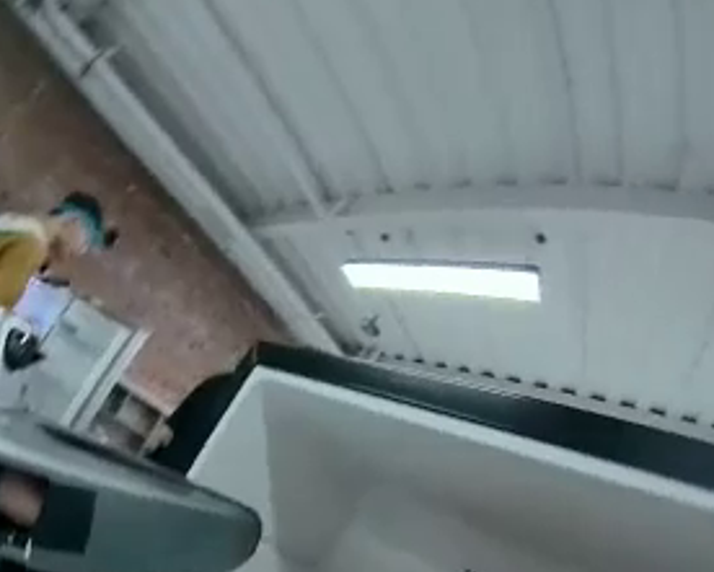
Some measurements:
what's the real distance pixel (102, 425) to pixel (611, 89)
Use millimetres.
Roughly 3174 mm in a straight line.
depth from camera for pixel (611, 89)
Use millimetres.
Around 1354 mm.
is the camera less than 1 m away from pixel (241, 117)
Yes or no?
no
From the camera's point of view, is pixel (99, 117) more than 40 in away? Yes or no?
yes
